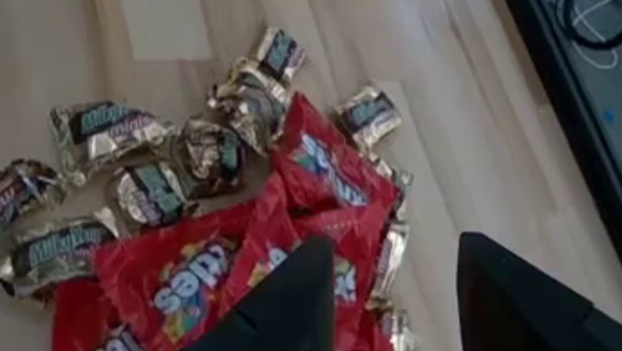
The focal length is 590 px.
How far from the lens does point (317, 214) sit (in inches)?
9.93

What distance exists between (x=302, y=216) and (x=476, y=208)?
14.9 cm

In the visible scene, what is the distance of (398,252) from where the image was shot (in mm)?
296

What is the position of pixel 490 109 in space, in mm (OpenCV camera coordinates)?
(123, -45, 397)

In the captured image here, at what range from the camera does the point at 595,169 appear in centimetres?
40.6

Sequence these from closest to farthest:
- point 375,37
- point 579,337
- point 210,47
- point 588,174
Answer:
point 579,337 → point 210,47 → point 375,37 → point 588,174

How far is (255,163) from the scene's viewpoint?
11.78 inches

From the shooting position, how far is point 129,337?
22.3 cm

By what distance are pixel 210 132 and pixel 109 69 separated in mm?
62

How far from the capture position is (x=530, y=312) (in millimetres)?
73

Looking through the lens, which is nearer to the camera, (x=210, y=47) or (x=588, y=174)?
(x=210, y=47)

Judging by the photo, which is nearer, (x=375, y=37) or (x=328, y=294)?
(x=328, y=294)

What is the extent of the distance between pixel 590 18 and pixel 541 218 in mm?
1904

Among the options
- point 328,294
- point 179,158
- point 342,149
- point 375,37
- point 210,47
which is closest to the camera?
point 328,294

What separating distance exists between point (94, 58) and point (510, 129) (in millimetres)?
267

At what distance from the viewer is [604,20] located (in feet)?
6.645

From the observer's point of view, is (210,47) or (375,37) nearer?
(210,47)

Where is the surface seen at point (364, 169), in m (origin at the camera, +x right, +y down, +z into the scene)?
(0.028, -0.003, 0.302)

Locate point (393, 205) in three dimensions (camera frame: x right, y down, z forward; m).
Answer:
(0.044, 0.016, 0.310)

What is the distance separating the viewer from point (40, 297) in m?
0.229

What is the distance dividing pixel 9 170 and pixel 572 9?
82.32 inches

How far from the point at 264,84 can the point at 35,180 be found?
0.123 meters

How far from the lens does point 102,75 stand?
0.285 m
